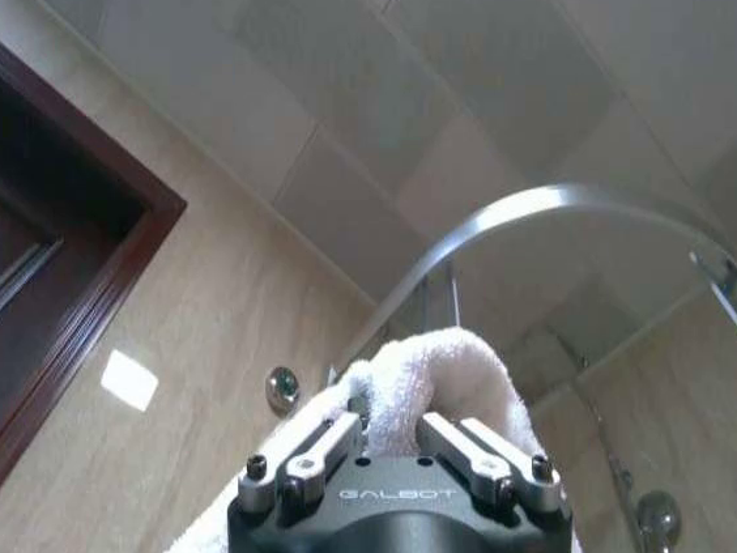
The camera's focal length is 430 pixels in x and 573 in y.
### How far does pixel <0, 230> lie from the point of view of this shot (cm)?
92.4 cm

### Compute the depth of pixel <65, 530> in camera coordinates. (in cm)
67.9 cm

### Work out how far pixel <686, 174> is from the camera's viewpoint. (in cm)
122.0 cm

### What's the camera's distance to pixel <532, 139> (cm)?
121.4 cm

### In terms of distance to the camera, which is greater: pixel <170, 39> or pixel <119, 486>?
Pixel <170, 39>

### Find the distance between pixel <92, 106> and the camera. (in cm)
113.6 cm

